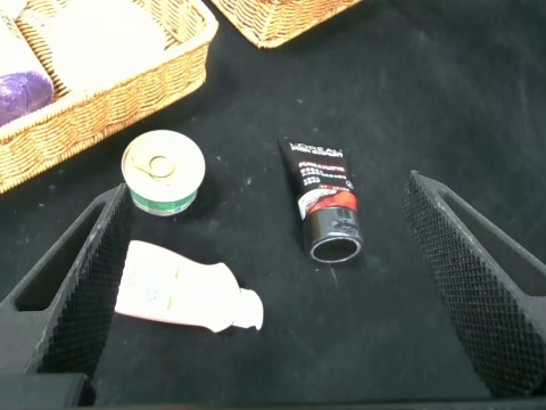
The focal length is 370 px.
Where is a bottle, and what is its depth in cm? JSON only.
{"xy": [175, 290], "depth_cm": 26.2}
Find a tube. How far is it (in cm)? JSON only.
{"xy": [317, 164], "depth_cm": 34.1}
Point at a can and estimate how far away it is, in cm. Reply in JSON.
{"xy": [163, 161], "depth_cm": 29.6}
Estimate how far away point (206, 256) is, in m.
0.307
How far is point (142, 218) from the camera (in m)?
0.310
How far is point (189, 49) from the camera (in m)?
0.316
